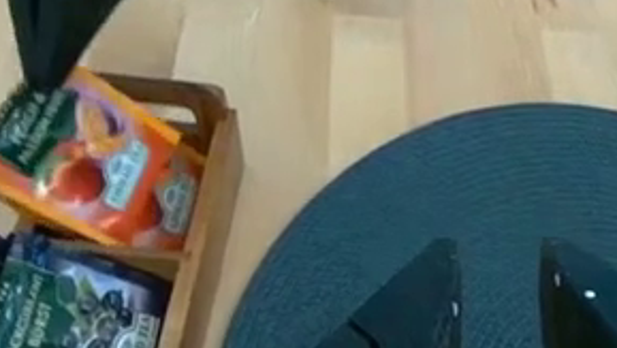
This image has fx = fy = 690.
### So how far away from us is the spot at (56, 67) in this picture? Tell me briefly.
The distance from the camera to the spot at (56, 67) is 0.315 m.

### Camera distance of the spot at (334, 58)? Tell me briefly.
The distance between the lens and the spot at (334, 58) is 0.444 m.

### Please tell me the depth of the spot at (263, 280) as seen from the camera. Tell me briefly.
The camera sees the spot at (263, 280) at a depth of 0.362 m.

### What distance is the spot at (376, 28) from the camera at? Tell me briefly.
From the viewpoint of this photo, the spot at (376, 28) is 0.459 m away.

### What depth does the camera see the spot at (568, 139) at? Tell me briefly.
The spot at (568, 139) sits 0.404 m from the camera.

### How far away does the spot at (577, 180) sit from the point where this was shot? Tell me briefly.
The estimated depth of the spot at (577, 180) from the camera is 0.387 m.

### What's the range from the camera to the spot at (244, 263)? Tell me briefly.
The distance from the camera to the spot at (244, 263) is 0.368 m.

